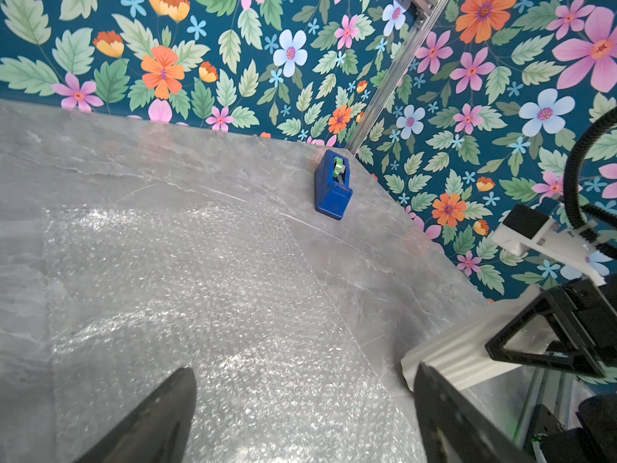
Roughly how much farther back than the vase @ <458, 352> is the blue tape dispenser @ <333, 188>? Looks like 23.1cm.
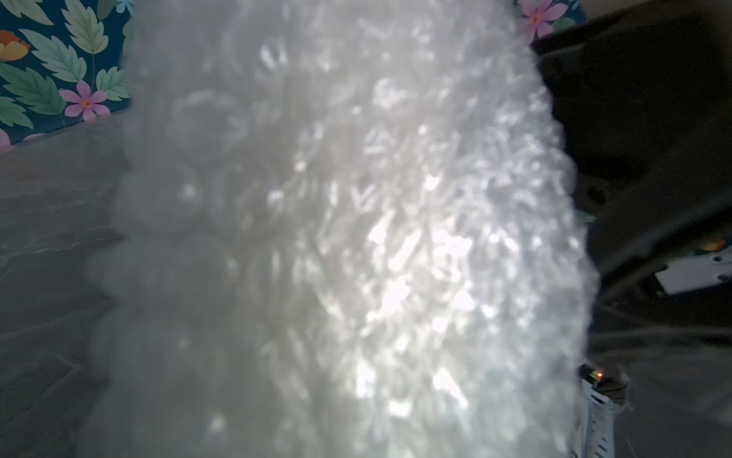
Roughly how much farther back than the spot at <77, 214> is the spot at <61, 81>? Looks like 5.3cm.
